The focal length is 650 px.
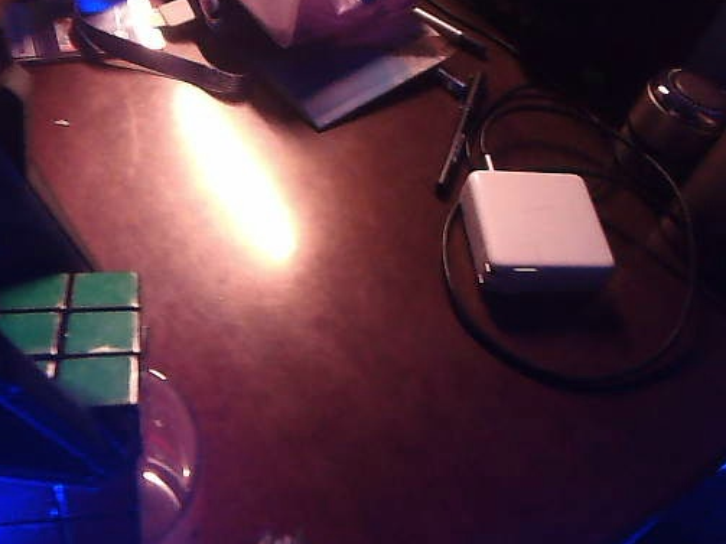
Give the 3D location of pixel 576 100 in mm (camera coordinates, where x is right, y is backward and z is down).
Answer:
(172, -542, -138)

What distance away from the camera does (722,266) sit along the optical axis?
44.5 centimetres

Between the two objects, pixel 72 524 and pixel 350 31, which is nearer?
pixel 72 524

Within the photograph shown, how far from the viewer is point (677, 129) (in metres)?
0.46

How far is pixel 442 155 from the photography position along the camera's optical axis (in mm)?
477

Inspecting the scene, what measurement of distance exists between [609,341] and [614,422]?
0.178ft

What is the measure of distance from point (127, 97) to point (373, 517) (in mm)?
322

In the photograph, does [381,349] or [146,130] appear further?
[146,130]

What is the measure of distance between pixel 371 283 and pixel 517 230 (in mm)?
94

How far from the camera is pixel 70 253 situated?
7.91 inches

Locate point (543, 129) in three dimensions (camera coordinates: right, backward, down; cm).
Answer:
(13.8, -51.4, -11.0)

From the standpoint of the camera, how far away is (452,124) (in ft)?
1.64

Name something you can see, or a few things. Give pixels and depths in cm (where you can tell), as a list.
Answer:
- white power adapter (534, 227): 40.6 cm
- cube (68, 335): 17.9 cm
- cup (147, 523)

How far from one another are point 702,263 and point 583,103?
0.17 meters

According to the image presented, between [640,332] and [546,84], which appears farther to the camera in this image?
[546,84]

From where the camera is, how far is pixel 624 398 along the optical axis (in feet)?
1.24

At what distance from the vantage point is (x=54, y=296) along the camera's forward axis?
0.628ft

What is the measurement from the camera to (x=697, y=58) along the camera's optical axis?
0.53 m
